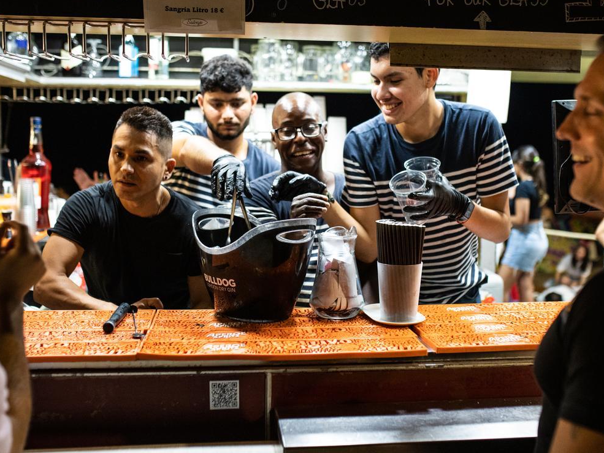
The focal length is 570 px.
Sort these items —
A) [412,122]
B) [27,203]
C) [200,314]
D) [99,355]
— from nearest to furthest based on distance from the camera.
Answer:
[99,355] → [200,314] → [412,122] → [27,203]

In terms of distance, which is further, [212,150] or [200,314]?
[212,150]

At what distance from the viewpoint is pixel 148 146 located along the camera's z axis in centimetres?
194

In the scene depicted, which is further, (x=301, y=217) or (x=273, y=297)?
(x=301, y=217)

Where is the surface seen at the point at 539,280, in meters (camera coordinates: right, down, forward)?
(2.35, 0.53, 5.72)

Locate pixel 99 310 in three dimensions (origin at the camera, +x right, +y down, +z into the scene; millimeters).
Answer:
(-575, 238, 1596)

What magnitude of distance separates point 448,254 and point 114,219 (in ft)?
3.97

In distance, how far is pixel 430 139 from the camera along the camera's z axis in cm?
207

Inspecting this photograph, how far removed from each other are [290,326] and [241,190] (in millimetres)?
424

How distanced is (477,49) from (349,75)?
2.59 m

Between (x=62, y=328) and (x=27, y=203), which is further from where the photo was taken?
(x=27, y=203)

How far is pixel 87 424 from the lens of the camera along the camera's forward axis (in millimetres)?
1271

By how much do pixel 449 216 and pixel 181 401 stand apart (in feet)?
3.61

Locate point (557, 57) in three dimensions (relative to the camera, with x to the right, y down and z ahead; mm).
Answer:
(726, -479, 1646)

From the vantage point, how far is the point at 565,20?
4.92 feet

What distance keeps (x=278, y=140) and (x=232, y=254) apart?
843 millimetres

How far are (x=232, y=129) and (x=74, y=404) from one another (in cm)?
145

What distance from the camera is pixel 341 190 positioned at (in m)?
2.25

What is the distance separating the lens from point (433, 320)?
1.54 metres

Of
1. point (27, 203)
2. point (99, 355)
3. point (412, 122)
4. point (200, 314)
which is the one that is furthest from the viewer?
point (27, 203)

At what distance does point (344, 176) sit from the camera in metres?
2.23

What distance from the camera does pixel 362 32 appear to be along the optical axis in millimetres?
1474

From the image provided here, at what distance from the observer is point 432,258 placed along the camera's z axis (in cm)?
212
